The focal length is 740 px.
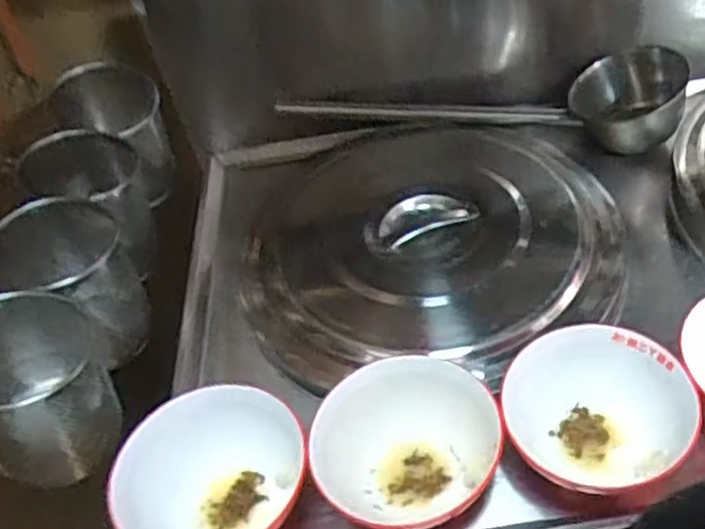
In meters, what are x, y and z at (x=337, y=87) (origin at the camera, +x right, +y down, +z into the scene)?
(-0.020, -0.259, 1.086)

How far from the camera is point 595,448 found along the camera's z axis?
689 millimetres

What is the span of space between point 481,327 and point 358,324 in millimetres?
131

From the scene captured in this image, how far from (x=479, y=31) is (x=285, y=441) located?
61.7 centimetres

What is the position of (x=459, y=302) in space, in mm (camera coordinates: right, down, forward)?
(113, 40, 766)

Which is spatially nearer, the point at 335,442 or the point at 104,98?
the point at 335,442

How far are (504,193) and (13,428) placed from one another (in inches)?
22.32

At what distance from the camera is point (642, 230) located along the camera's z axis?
2.817ft

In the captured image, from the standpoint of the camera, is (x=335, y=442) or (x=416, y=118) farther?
(x=416, y=118)

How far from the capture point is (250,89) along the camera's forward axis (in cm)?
107.1

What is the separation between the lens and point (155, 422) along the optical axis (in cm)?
71.5

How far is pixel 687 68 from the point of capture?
93.8 centimetres

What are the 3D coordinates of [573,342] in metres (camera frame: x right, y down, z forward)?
(0.213, 0.076, 0.693)

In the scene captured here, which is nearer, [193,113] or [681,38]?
[681,38]

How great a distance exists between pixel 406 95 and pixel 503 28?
160 millimetres

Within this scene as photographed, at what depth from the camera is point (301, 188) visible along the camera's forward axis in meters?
1.05

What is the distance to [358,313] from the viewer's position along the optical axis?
796 mm

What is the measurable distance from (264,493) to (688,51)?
0.77 meters

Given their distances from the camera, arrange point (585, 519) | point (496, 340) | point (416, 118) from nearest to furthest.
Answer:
point (585, 519)
point (496, 340)
point (416, 118)

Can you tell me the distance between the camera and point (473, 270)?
0.90m

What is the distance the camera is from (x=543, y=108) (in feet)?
3.18

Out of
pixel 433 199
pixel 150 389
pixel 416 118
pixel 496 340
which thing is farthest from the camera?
pixel 150 389

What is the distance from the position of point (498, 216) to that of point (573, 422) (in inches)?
10.82
